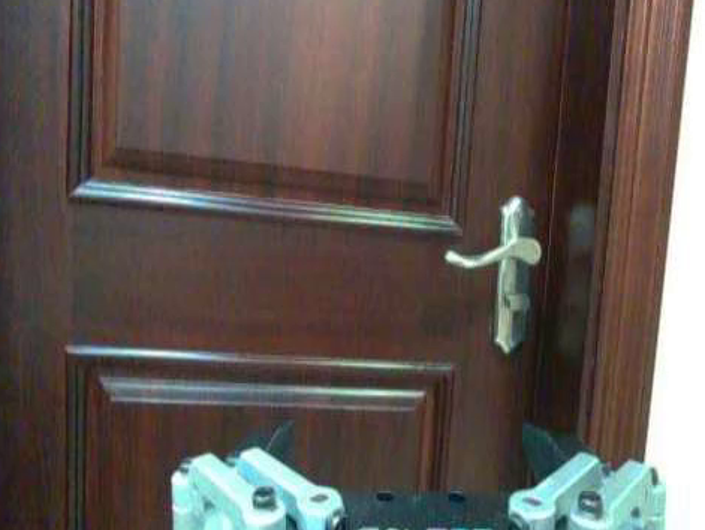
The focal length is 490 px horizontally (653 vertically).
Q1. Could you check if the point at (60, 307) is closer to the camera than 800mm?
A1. yes

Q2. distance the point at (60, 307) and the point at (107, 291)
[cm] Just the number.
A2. 5

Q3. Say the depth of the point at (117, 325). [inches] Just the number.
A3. 22

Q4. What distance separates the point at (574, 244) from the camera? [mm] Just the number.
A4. 547

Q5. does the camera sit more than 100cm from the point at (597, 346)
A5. no

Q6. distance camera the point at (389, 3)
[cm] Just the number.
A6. 56

